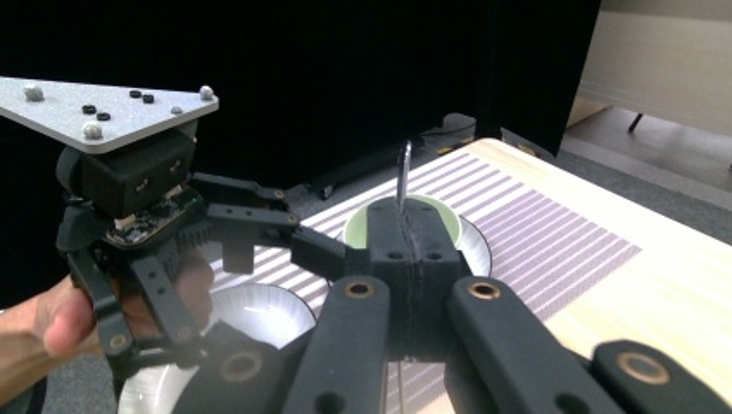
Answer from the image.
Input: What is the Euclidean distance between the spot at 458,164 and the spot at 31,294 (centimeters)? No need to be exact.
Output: Approx. 135 centimeters
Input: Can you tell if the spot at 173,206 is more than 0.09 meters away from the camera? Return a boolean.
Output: True
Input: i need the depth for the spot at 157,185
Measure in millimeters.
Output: Approx. 179 millimeters
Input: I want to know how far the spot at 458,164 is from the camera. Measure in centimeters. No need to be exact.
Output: Approx. 60 centimeters
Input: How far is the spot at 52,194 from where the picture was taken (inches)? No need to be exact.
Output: Approx. 41 inches
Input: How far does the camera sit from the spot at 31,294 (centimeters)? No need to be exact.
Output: Approx. 116 centimeters
